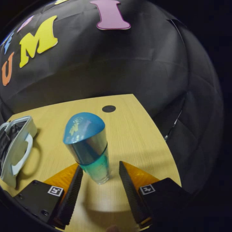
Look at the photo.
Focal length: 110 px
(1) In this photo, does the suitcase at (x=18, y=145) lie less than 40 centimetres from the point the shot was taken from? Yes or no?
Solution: yes
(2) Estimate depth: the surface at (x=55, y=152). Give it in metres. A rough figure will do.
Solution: about 0.26 metres
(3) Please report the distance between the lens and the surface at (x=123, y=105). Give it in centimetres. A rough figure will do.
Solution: about 49 centimetres
